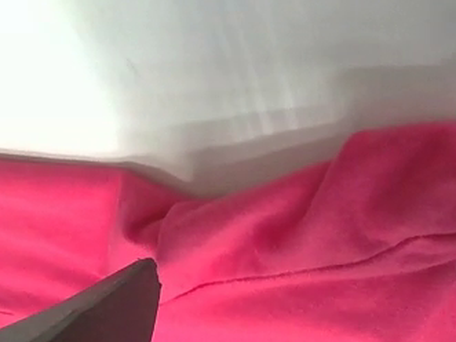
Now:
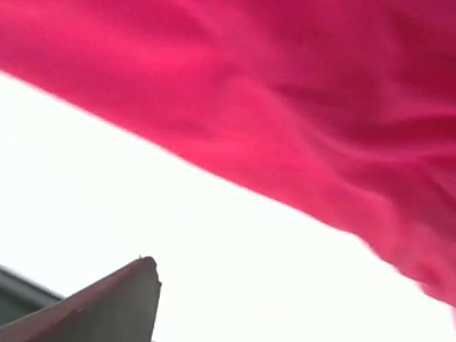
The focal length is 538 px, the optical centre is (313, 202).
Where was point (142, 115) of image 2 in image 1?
out of view
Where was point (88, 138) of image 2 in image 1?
out of view
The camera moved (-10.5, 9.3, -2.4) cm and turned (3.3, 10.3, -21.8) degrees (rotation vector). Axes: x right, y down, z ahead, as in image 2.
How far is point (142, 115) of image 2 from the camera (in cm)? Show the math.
In image 1: out of view, so can't triangulate
Depth ≈ 28.3 cm
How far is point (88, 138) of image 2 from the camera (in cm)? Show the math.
In image 1: out of view, so can't triangulate
Depth ≈ 31.0 cm
